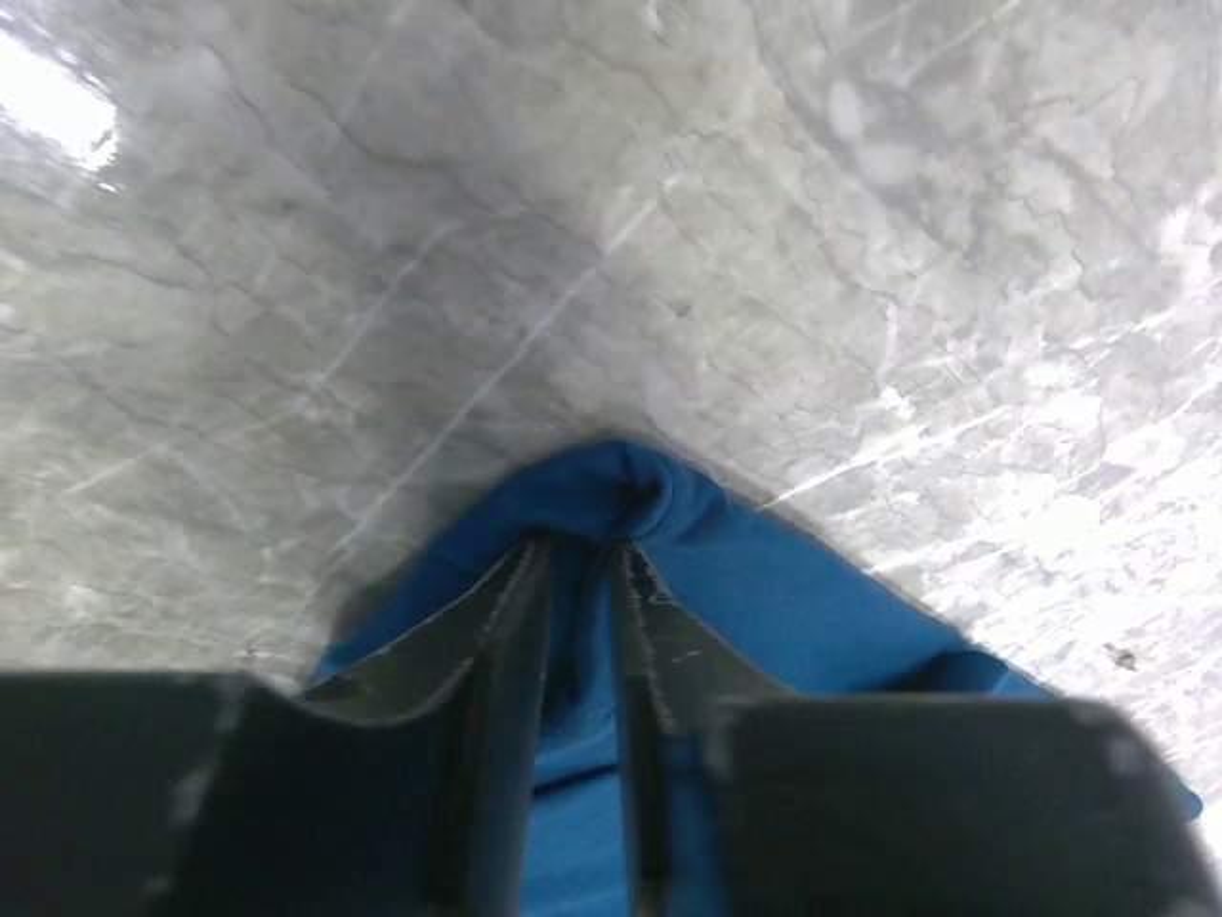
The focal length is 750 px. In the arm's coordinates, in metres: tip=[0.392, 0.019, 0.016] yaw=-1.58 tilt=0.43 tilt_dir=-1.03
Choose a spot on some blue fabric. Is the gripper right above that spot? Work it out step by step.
Blue fabric: at (631, 501)
Spot straight below the gripper: (576, 548)
Error right in the picture ≈ 0.012 m
Error up in the picture ≈ 0.008 m
Picture right, in the arm's axes = (cos(yaw), sin(yaw)) = (cos(-1.58), sin(-1.58)) = (-0.009, -1.000)
Picture up, in the arm's axes = (-sin(yaw), cos(yaw)) = (1.000, -0.009)
Move = error right × picture right + error up × picture up = 0.012 × (-0.009, -1.000) + 0.008 × (1.000, -0.009) = (0.008, -0.012) m
Target = tip + move = (0.392, 0.019) + (0.008, -0.012) = (0.400, 0.007) m
Distance to move = √(0.008² + (-0.012)²) = 0.014 m
Lined up (within 0.02 m)? 0.014 < 0.02, so yes
